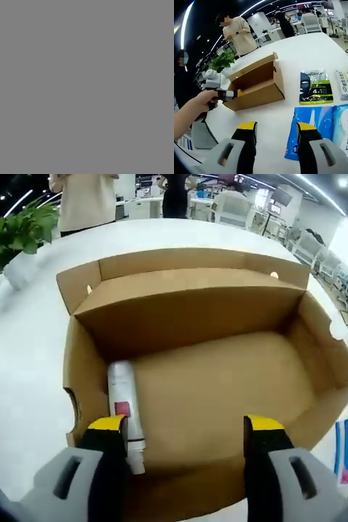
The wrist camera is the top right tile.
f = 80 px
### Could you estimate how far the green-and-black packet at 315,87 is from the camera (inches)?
About 8.5 inches.

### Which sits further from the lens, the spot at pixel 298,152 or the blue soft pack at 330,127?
The blue soft pack at 330,127.

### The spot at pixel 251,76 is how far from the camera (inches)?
About 15.9 inches.

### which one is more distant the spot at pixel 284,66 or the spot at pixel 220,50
The spot at pixel 220,50.

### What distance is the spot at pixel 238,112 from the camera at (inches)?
About 14.4 inches.

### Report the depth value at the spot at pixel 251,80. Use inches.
About 16.9 inches.

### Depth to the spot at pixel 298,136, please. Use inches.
About 2.9 inches.

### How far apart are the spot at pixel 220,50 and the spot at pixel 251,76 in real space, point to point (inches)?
About 249.1 inches.

